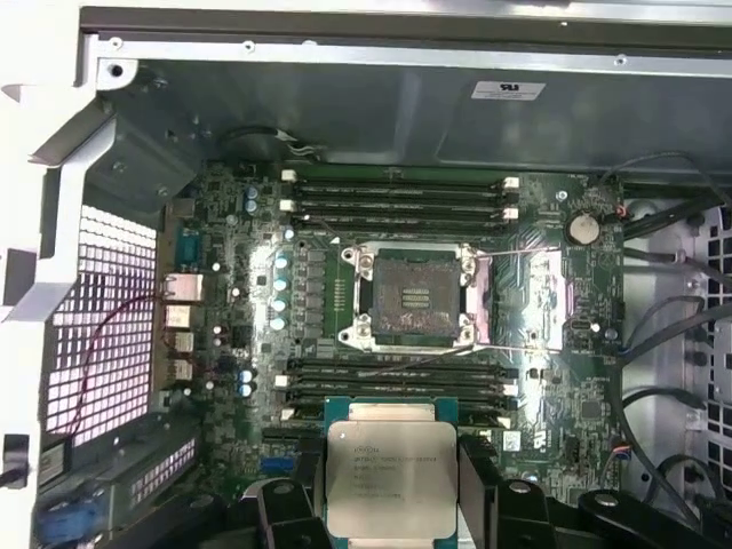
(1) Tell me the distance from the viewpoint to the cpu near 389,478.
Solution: 0.144 meters
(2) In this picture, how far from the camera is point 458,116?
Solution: 0.235 meters
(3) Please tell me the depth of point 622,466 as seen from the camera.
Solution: 0.307 meters
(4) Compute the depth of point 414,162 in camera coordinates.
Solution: 0.313 meters
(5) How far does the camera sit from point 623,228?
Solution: 0.320 meters
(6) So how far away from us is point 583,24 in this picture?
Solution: 0.165 meters
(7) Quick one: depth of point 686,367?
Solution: 0.321 meters
